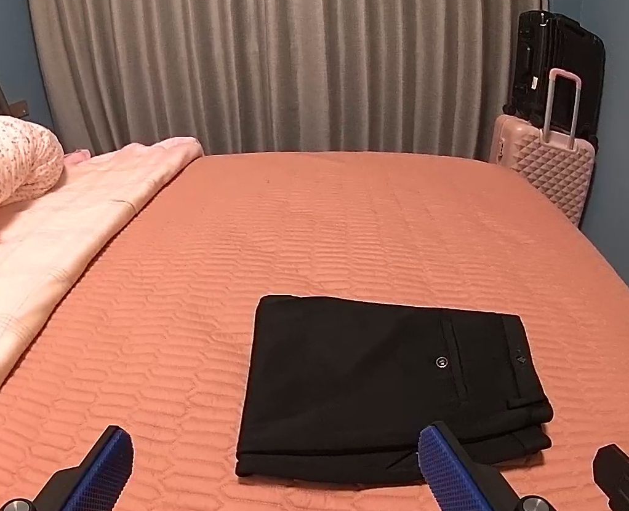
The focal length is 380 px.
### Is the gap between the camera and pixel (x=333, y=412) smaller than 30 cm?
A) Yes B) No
B

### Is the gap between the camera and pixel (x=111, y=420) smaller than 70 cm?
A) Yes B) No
A

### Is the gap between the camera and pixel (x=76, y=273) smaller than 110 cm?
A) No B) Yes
B

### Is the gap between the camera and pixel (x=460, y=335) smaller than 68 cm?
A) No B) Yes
B

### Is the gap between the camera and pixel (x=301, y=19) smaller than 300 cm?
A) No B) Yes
B

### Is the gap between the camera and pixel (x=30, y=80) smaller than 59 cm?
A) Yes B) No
B

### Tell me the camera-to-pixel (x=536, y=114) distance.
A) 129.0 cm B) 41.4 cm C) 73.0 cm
A

